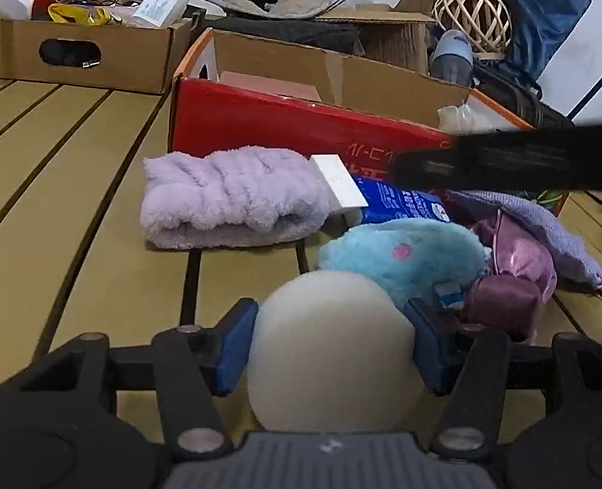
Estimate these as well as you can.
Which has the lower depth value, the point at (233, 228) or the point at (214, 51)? Between the point at (233, 228) and the point at (214, 51), the lens is nearest to the point at (233, 228).
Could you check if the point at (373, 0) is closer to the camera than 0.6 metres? no
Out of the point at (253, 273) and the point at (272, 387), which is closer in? Weighing the point at (253, 273) against the point at (272, 387) for camera distance, the nearer is the point at (272, 387).
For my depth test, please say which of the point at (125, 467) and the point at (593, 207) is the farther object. Checking the point at (125, 467) against the point at (593, 207), the farther from the camera turns out to be the point at (593, 207).
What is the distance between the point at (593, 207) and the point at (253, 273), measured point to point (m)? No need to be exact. The distance of the point at (593, 207) from the point at (253, 273) is about 0.45 metres.
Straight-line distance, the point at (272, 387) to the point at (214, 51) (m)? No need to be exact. The distance of the point at (272, 387) from the point at (214, 51) is about 0.42 metres.
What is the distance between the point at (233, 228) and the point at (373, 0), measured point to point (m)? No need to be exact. The distance separating the point at (233, 228) and the point at (373, 0) is roughly 0.94 metres.
